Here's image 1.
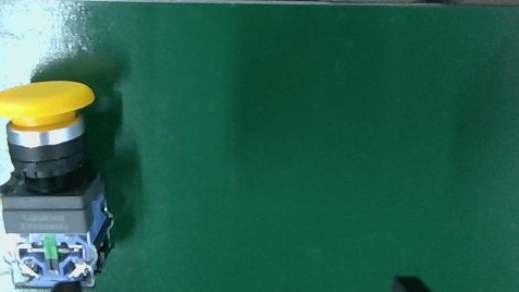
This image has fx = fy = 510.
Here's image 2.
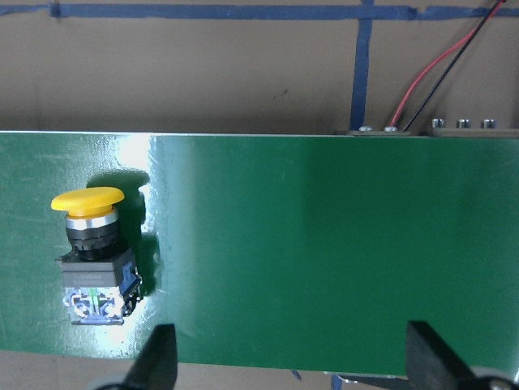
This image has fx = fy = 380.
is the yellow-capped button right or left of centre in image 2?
left

